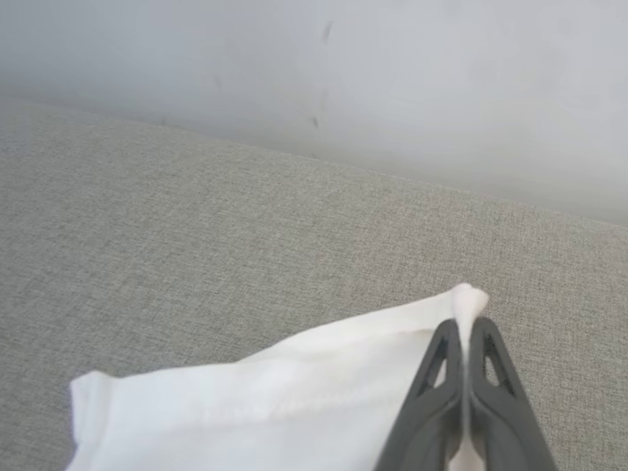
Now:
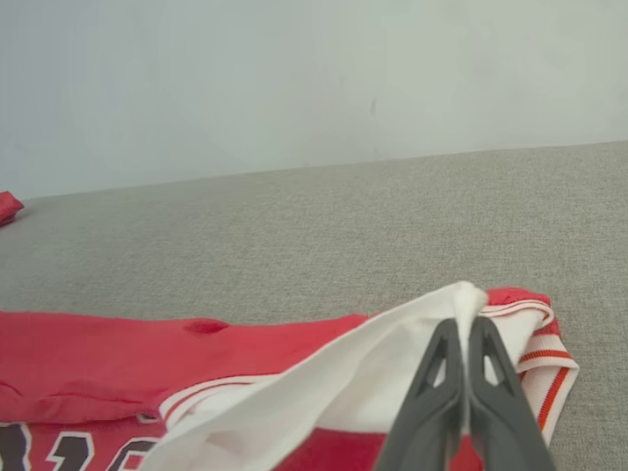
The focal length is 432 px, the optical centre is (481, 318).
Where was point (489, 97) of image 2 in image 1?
[545, 70]
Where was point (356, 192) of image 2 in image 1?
[295, 302]
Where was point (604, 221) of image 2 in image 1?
out of view
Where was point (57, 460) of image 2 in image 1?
out of view
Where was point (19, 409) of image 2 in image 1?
out of view
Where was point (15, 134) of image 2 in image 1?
out of view
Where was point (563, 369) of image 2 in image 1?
out of view
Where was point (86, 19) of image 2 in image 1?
out of view
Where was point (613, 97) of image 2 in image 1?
out of view
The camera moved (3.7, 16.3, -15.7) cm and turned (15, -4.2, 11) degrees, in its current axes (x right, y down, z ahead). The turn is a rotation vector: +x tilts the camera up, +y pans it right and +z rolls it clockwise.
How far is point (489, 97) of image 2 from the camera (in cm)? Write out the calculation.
In image 1: (545, 70)
Lens distortion: small
Without the rotation = (545, 70) rotated by (-15, 4.2, -11) degrees = (535, 192)
Parallax in y = 192 - 97 = 95 px
Pixels from centre = 192 - 318 = -126 px
Depth = (focal length * move down - pixels from centre * move ahead) / parallax = (432 * 16.3 - (-126) * (-15.7)) / 95 = (7041.6 - 1978.2) / 95 = 5063.4 / 95 = 53.3 cm
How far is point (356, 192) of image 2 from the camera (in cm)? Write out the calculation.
In image 1: (295, 302)
Lens distortion: small
Without the rotation = (295, 302) rotated by (-15, 4.2, -11) degrees = (337, 449)
Parallax in y = 449 - 192 = 257 px
Pixels from centre = 449 - 318 = 131 px
Depth = (focal length * move down - pixels from centre * move ahead) / parallax = (432 * 16.3 - 131 * (-15.7)) / 257 = (7041.6 - (-2056.7)) / 257 = 9098.3 / 257 = 35.4 cm
